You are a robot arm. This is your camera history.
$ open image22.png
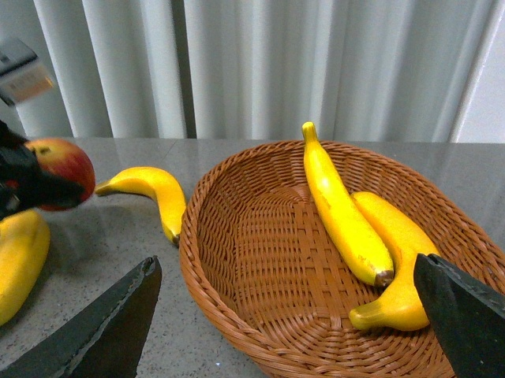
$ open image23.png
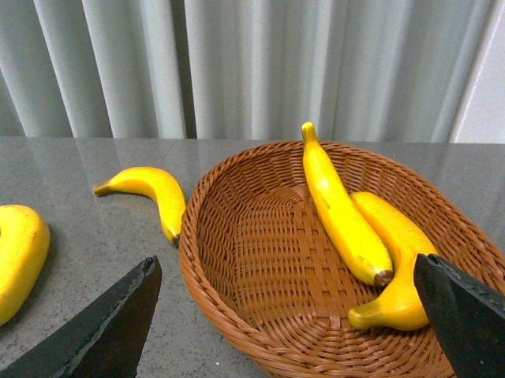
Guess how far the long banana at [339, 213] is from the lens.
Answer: 0.321 m.
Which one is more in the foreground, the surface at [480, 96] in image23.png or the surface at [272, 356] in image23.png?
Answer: The surface at [272, 356] in image23.png.
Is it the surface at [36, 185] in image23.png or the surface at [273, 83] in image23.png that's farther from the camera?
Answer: The surface at [273, 83] in image23.png.
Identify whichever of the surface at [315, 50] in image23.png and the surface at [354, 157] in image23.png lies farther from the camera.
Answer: The surface at [315, 50] in image23.png.
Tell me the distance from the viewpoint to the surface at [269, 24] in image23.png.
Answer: 0.544 m.
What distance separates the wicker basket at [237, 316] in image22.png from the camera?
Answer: 0.187 m.
